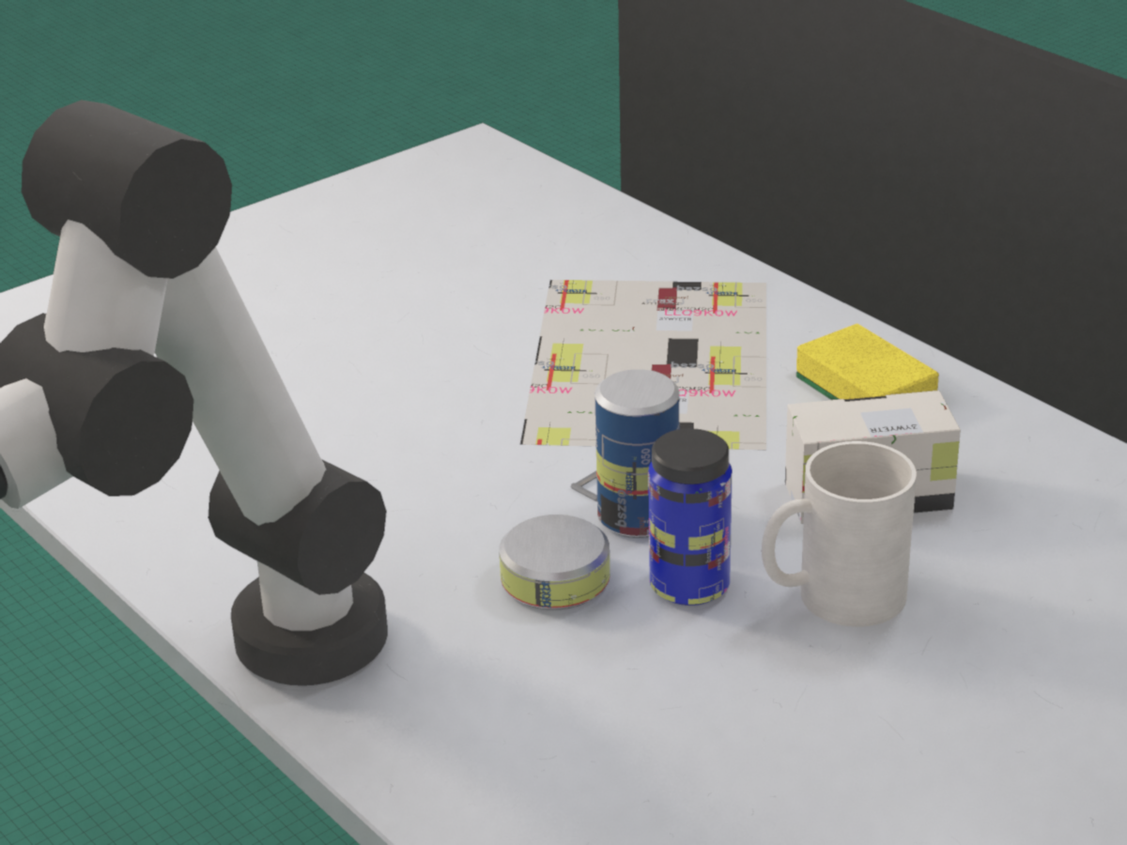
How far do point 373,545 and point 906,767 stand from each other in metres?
0.41

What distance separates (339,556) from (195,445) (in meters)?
0.36

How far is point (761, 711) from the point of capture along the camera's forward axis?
4.850 ft

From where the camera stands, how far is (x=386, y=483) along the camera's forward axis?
5.698 ft

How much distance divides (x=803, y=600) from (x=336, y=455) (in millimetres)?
435

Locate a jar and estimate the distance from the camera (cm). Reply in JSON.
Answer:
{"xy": [689, 516], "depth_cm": 153.3}

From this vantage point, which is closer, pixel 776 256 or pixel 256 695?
pixel 256 695

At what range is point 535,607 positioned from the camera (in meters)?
1.59

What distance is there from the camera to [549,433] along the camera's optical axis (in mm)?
1796

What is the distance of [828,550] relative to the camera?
5.020 ft

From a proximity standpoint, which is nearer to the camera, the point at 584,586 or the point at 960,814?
the point at 960,814

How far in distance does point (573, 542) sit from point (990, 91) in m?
0.72

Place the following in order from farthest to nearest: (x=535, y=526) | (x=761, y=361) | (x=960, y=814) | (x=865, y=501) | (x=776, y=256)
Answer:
(x=776, y=256) > (x=761, y=361) > (x=535, y=526) > (x=865, y=501) > (x=960, y=814)

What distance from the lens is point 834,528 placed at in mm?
1517

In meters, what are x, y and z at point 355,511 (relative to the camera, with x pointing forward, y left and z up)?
(1.474, 0.147, -0.063)

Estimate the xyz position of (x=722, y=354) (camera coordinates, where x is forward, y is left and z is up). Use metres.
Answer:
(1.901, -0.145, 0.062)

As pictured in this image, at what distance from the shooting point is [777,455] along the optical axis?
1757 millimetres

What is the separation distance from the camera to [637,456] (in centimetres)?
161.5
